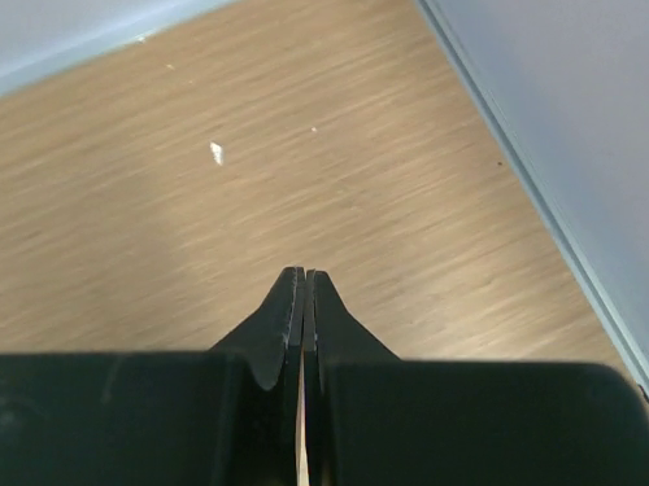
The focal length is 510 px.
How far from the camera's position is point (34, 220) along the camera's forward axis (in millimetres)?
578

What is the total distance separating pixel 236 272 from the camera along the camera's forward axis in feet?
1.830

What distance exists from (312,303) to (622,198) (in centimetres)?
46.0

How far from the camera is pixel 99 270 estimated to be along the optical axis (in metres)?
0.563

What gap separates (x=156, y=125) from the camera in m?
0.599

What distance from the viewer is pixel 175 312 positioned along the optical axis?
21.67 inches

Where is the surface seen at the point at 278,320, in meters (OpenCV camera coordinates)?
(-0.009, 0.015, 0.099)

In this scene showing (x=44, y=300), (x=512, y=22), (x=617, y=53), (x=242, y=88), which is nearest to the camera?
(x=617, y=53)

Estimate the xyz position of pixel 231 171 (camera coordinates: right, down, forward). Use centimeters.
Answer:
(-10.7, -8.3, 58.3)

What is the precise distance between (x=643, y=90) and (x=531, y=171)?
18.5cm

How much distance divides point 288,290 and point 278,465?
0.057 m

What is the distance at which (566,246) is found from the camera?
0.555 m

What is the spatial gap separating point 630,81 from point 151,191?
1.593 feet

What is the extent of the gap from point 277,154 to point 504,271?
0.283 m

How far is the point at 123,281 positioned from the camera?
0.560 m

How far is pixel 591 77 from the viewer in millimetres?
443

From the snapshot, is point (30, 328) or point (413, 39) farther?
point (413, 39)

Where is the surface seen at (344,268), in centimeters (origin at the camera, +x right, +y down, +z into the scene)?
(2.1, 2.8, 55.5)

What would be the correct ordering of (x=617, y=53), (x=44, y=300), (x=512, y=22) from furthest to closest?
(x=44, y=300) → (x=512, y=22) → (x=617, y=53)

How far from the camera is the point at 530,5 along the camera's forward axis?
47.7 centimetres

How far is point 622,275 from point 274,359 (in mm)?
537

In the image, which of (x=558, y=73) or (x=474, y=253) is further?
(x=474, y=253)

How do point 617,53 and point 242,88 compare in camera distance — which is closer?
point 617,53
